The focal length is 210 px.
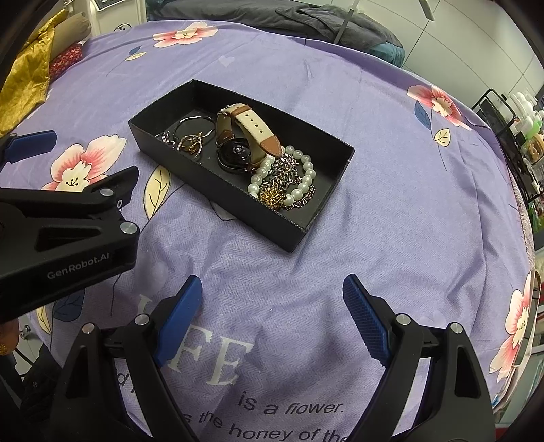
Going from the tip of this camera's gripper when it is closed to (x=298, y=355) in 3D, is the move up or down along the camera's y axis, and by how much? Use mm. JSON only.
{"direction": "down", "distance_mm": 58}

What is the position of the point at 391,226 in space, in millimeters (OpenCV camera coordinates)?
(114, 7, 175)

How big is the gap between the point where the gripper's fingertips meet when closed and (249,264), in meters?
0.027

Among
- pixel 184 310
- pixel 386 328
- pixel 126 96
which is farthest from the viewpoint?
pixel 126 96

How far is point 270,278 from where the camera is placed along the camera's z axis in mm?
147

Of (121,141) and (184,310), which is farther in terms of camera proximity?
(121,141)

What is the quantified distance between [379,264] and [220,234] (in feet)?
0.437

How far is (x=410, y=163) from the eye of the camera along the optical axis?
0.715 feet

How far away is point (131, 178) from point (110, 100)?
25.8 cm

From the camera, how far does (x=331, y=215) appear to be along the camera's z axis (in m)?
0.175

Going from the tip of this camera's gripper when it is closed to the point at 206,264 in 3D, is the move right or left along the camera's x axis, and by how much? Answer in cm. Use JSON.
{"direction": "left", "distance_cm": 4.9}

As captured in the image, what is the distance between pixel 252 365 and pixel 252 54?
0.448 meters

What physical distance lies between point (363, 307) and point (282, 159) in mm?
146

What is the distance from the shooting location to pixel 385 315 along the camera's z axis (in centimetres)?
7.2

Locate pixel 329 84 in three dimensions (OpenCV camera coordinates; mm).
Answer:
(93, -215, 273)

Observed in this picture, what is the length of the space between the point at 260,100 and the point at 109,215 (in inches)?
9.25

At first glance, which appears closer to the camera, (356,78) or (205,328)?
(205,328)

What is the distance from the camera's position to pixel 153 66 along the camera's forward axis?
26.0 cm

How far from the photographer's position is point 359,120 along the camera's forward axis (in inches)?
9.51

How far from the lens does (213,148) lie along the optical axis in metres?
0.199

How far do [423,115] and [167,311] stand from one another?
0.427m

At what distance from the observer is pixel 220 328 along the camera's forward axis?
12.7cm

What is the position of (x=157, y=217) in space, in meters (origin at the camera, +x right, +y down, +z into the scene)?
(-0.098, -0.002, 0.161)

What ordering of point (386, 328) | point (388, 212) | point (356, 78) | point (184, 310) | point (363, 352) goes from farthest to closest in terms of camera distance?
1. point (356, 78)
2. point (388, 212)
3. point (363, 352)
4. point (184, 310)
5. point (386, 328)

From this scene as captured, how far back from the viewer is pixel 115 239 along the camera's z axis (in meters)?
0.064

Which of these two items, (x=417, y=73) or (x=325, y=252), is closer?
(x=325, y=252)

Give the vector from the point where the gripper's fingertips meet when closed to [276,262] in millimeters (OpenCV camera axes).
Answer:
(3, -5, 24)
